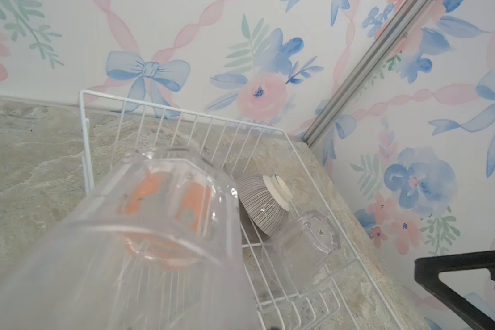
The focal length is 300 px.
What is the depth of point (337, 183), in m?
0.851
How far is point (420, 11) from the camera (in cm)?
68.0
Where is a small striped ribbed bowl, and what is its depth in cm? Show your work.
Pixel: (263, 191)
Edges: (247, 213), (287, 186)
Apparent size = √((287 - 247)² + (213 - 186)²) = 48 px
True size ≈ 7.6 cm
Depth = focal length × true size / apparent size = 300 × 7.6 / 48 = 47.5 cm
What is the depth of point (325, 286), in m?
0.516
